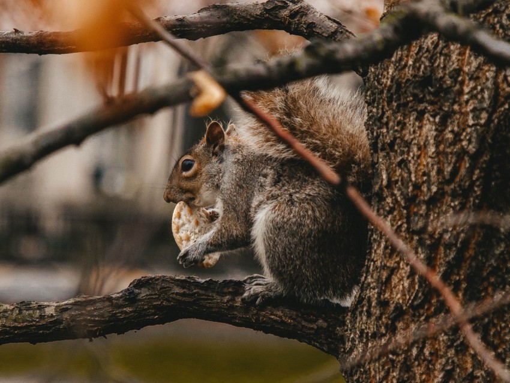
(1) Give an estimate of the overall length of the cookie. A rough figure will do. Tell me briefly.
Solution: around 52 mm
(2) Compute the depth of the cookie in camera coordinates. A rough figure will do. Tell me briefly.
Solution: About 668 mm from the camera.
